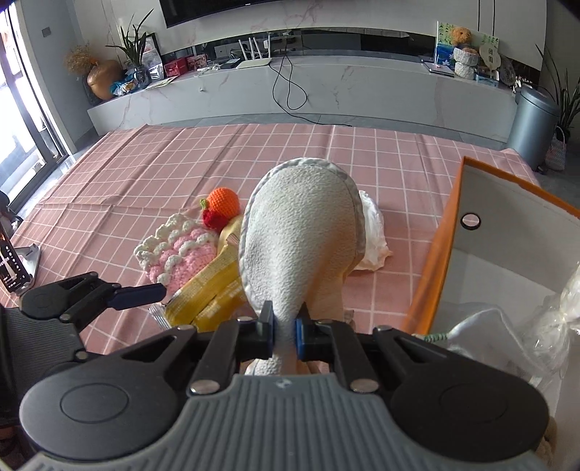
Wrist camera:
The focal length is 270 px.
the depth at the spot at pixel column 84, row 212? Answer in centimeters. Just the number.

43

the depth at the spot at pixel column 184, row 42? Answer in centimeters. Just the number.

144

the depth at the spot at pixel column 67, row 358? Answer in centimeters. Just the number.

12

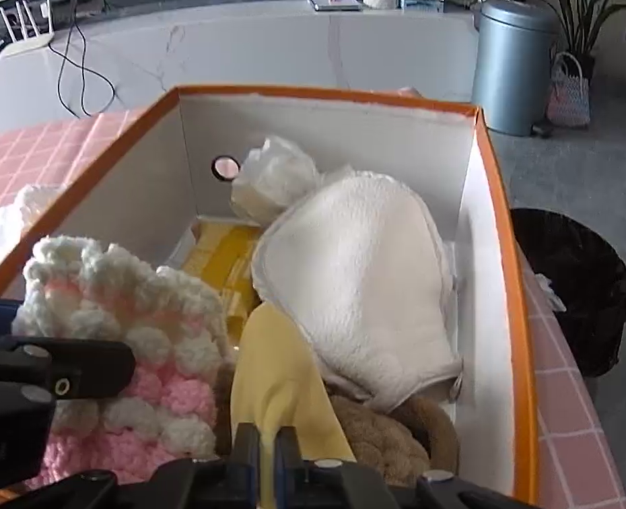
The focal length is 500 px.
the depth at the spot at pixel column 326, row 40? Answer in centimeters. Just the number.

151

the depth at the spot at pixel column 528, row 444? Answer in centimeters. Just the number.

14

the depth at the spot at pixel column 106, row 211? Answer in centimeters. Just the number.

28

